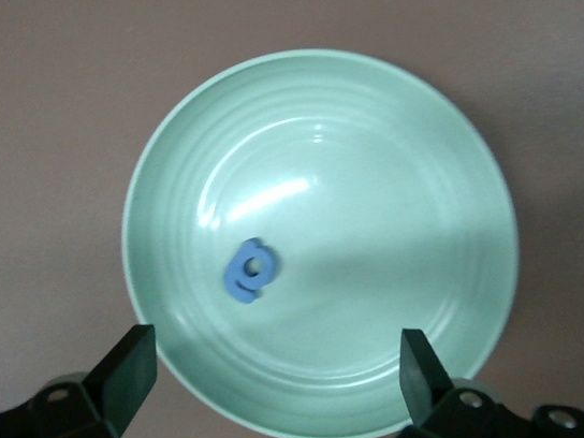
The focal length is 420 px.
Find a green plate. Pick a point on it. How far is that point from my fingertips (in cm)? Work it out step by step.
Where the fingertips would meet: pixel (278, 348), depth ≈ 16.4 cm
Green plate: pixel (324, 155), depth ≈ 22.4 cm
Forward = object depth - fingertip depth = 22.4 - 16.4 = 6.0 cm
Right of the fingertips ≈ 2.1 cm
Down from the fingertips ≈ -8.2 cm
Straight-line distance = √(forward² + right² + down²) = √(6.0² + 2.1² + (-8.2)²) = 10.4 cm
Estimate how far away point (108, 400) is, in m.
0.115
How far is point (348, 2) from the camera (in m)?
0.222
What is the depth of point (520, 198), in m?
0.214
